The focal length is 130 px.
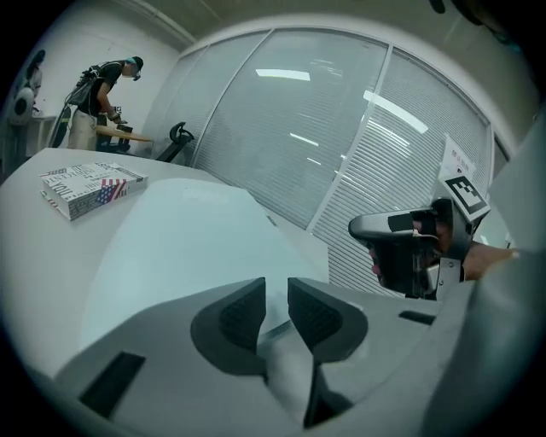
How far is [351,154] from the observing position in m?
0.589

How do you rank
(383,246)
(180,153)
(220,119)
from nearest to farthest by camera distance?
(383,246), (220,119), (180,153)

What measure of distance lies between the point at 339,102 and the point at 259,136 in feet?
1.749

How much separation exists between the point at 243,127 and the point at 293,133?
14.40 inches

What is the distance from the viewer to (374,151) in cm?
54.5

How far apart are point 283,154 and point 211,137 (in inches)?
25.38

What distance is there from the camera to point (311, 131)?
643mm

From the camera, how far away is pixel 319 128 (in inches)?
24.68

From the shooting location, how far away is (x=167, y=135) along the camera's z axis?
111.2 cm

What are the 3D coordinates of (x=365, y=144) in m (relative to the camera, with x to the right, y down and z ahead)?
(0.486, -0.383, 0.557)

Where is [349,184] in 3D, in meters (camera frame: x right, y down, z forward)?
(0.390, -0.163, 0.613)

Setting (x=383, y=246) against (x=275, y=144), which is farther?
(x=275, y=144)

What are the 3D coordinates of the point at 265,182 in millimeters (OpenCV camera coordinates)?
(-57, -203, 763)

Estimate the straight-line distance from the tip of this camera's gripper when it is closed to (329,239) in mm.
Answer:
639

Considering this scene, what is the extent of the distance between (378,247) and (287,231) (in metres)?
0.415

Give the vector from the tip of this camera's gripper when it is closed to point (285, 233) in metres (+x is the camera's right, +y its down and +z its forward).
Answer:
(0.033, 0.017, 0.399)

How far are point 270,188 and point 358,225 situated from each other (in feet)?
2.126

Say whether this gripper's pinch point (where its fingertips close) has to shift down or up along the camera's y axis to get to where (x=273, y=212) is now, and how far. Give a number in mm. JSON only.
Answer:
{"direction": "up", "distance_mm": 74}

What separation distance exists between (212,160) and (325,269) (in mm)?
1010

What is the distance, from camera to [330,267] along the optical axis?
68.4 centimetres

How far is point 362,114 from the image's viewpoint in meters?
0.534

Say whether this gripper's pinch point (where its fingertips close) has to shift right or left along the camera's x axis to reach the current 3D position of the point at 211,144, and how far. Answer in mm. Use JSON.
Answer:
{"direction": "left", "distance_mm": 513}

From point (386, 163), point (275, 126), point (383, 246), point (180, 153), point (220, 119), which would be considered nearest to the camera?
point (383, 246)

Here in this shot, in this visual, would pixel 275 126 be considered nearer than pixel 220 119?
Yes

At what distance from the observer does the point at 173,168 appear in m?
0.573

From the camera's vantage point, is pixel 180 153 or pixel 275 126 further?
pixel 180 153

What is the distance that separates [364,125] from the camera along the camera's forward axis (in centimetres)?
54.1
